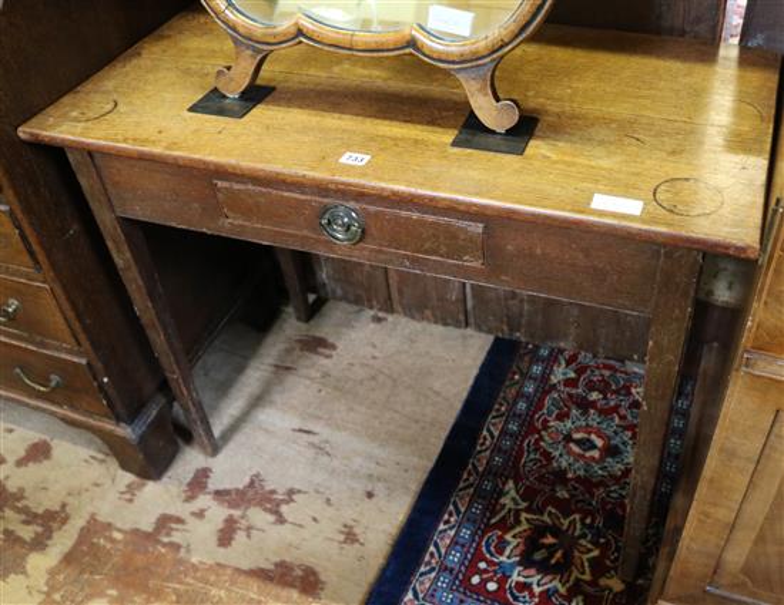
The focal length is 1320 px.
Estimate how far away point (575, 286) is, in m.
1.758
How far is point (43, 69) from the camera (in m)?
1.950
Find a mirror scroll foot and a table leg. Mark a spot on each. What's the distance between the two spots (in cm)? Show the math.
Mirror scroll foot: pixel (488, 97), depth: about 179.8 cm
Table leg: pixel (657, 390), depth: about 182.8 cm
Offset in the image plane: about 46.6 cm
Depth offset = 182.8 - 179.8 = 3.0 cm
Straight-line distance = sqrt(offset in the image plane^2 + depth offset^2) = sqrt(46.6^2 + 3.0^2) = 46.7 cm
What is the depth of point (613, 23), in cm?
208.7
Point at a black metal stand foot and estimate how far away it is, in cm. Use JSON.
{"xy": [230, 104], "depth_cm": 192.7}
